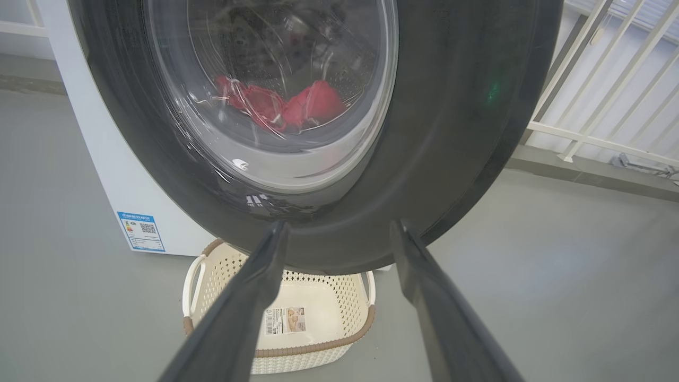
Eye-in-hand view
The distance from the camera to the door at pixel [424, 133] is 20 centimeters.
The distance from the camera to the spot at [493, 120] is 16 centimeters.
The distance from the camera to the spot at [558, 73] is 110 centimeters.
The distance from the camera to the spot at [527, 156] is 127 centimeters.
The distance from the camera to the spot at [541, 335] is 57 centimeters.
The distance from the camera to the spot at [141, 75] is 31 centimeters.
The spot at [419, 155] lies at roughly 20 centimeters from the camera.
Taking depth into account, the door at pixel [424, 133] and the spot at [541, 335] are 66 centimeters apart.
